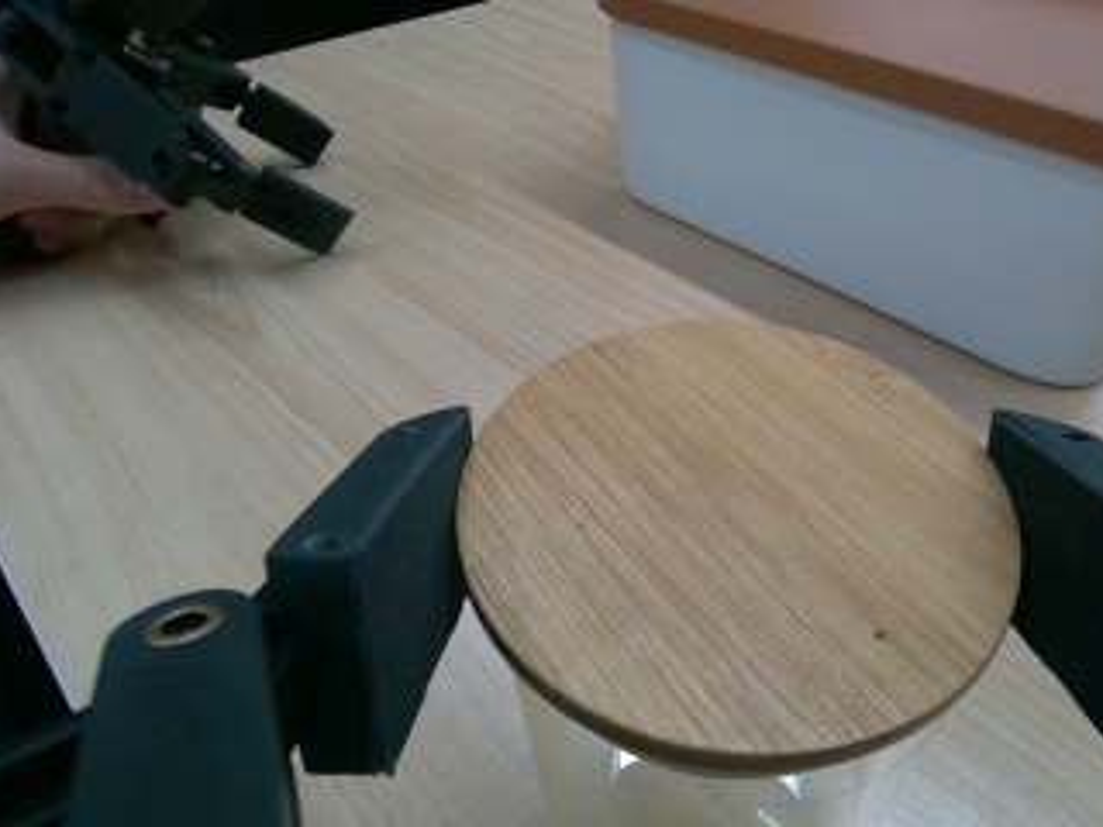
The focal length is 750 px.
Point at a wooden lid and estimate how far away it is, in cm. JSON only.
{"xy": [739, 525], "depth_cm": 7.5}
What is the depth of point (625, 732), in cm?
6.1
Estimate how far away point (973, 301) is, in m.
0.267
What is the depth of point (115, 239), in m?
0.335
